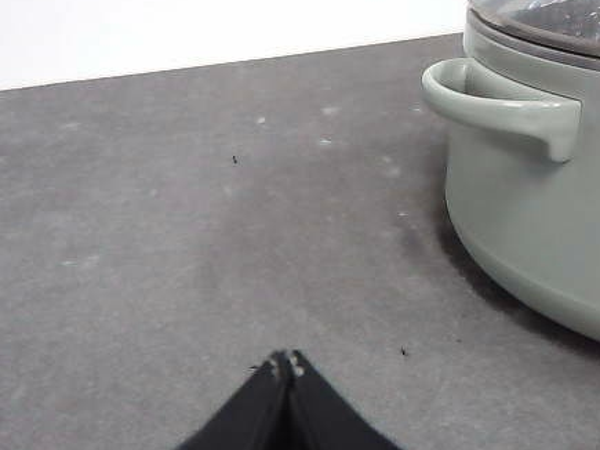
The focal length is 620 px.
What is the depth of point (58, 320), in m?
0.355
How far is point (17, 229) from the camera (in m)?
0.451
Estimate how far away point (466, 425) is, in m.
0.269
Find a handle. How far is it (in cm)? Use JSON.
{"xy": [479, 109], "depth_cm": 24.5}
